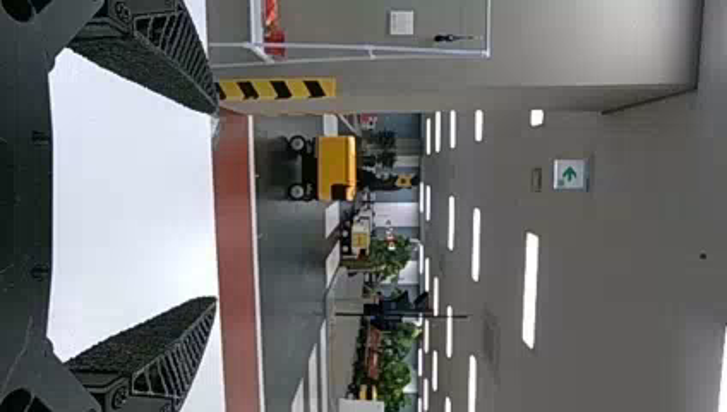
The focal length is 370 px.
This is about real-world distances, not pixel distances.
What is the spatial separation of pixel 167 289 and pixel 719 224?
240.1 cm

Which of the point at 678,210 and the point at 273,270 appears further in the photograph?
the point at 273,270

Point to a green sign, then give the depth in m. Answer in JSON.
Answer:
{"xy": [571, 174], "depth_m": 2.899}

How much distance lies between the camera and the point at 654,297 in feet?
7.373

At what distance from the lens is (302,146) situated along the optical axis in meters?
4.147

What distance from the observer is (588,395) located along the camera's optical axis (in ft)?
9.748

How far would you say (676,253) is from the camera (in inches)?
81.61

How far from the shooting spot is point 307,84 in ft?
6.667

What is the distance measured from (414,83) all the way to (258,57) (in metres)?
0.848

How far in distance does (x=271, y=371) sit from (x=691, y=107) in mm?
3754

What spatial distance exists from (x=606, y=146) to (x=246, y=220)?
278.5 centimetres

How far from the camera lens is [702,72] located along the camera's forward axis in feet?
6.187

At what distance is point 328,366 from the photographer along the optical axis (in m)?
6.627

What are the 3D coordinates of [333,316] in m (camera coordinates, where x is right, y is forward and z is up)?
(-0.562, 6.920, -2.091)

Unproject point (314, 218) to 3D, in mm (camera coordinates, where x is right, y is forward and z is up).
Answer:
(-771, 5857, -226)

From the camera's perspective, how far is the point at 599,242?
2816 mm

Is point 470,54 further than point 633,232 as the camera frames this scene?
No

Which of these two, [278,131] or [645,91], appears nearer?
[645,91]
